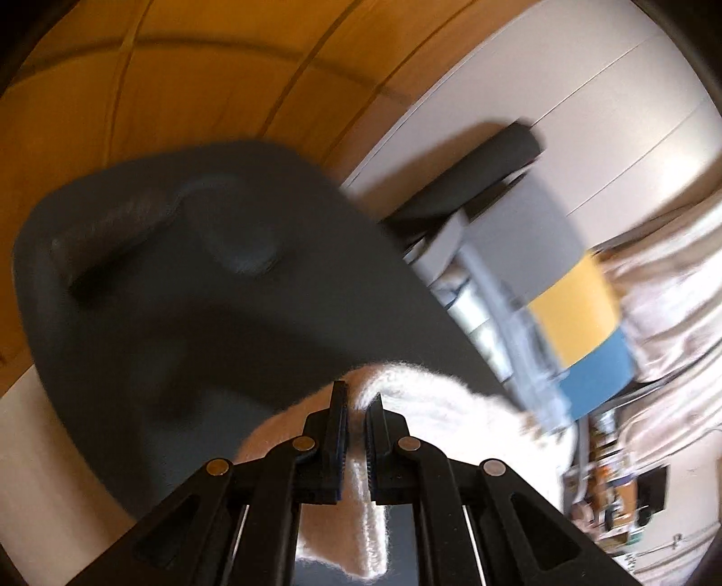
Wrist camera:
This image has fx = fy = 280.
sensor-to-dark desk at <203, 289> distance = 25.9 cm.
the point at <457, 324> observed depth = 52.5 cm.
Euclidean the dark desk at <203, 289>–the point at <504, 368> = 83.9 cm.
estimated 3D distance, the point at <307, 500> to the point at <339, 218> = 44.7 cm.
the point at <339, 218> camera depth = 45.7 cm.
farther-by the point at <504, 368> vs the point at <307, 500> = 71.2 cm.
